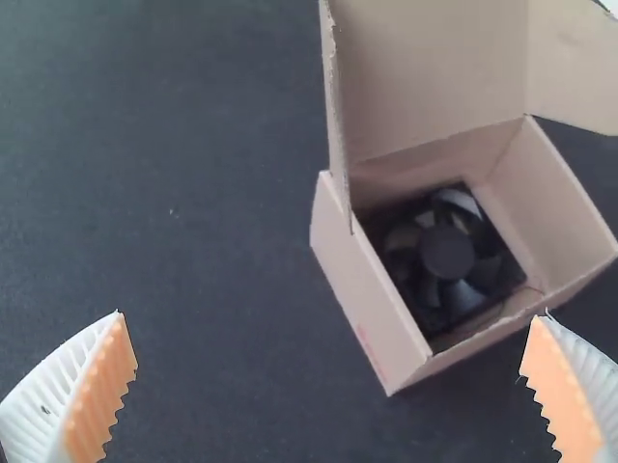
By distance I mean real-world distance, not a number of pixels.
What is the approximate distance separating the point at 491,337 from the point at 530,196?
135 mm

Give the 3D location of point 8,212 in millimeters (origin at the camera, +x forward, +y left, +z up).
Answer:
(373, 277, 24)

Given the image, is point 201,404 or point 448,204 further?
point 448,204

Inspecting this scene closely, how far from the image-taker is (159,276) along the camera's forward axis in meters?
0.368

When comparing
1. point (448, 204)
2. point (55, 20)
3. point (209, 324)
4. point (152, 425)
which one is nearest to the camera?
point (152, 425)

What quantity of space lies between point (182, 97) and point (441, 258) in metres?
0.273

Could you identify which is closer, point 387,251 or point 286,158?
point 387,251

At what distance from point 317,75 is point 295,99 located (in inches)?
1.58

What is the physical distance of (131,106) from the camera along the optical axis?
44.3 cm

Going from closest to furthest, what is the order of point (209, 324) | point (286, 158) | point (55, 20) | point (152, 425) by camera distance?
point (152, 425), point (209, 324), point (286, 158), point (55, 20)

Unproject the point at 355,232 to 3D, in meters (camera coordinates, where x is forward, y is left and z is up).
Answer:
(0.304, -0.013, 0.005)

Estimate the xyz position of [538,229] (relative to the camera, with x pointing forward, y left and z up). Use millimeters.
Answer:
(403, -166, 10)

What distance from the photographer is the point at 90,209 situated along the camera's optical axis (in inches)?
15.19

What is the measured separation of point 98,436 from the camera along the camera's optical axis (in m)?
0.099

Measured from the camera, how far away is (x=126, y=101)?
445mm

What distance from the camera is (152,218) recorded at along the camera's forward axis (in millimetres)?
390

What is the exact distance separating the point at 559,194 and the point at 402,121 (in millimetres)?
140

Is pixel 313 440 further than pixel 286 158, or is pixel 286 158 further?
pixel 286 158

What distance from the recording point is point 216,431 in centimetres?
32.1

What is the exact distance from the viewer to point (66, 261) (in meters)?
0.361

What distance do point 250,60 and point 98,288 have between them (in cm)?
26.7

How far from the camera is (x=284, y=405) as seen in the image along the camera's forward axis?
33.7 cm

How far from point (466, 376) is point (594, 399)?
11.07 inches
